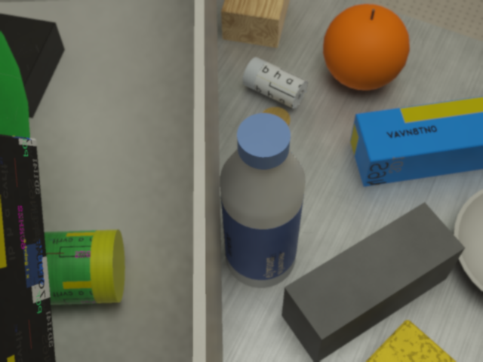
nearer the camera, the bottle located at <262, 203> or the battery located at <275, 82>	bottle
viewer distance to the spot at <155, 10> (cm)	65.7
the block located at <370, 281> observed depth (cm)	46.0
